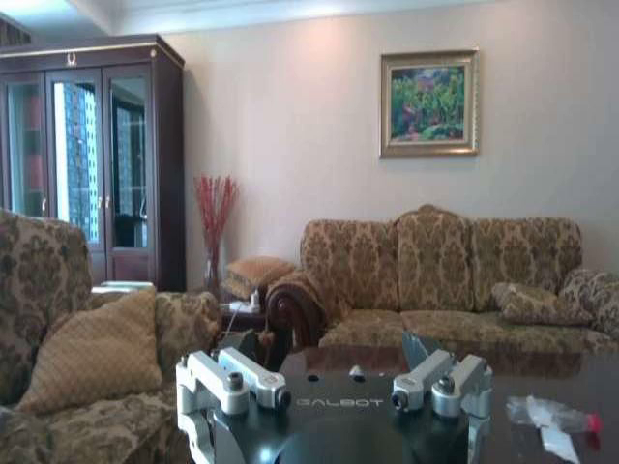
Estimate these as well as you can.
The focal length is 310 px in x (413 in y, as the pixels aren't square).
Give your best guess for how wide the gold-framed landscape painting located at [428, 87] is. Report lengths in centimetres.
approximately 80.5 centimetres
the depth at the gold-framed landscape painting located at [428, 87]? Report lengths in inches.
approximately 105.6 inches
